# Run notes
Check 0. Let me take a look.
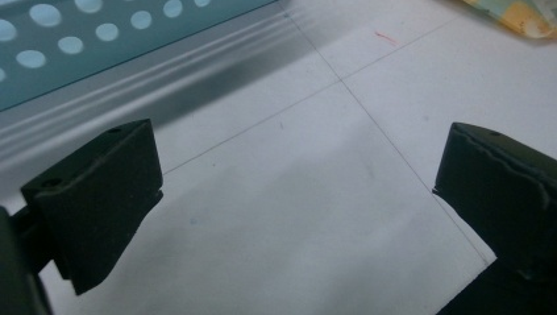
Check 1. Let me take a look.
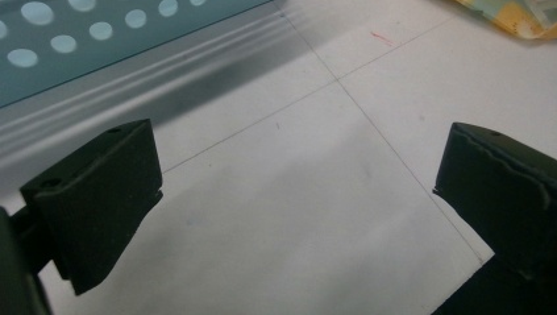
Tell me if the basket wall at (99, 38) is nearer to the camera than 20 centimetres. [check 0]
yes
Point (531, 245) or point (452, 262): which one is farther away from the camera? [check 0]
point (452, 262)
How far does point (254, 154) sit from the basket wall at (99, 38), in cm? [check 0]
around 8.3 centimetres
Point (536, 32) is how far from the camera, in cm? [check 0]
around 17.3 centimetres
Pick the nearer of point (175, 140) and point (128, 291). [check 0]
point (128, 291)
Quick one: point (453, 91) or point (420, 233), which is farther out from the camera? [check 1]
point (453, 91)
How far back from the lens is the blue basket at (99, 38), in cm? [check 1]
around 12.2 centimetres
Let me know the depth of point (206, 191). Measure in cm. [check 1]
around 12.5 centimetres
